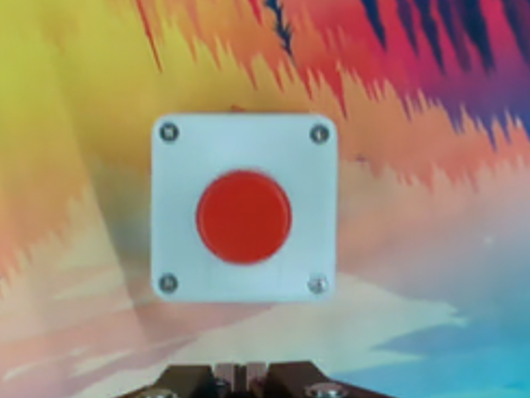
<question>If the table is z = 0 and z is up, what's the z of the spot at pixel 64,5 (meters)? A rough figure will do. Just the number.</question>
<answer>0.00</answer>
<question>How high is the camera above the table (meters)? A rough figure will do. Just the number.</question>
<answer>0.44</answer>
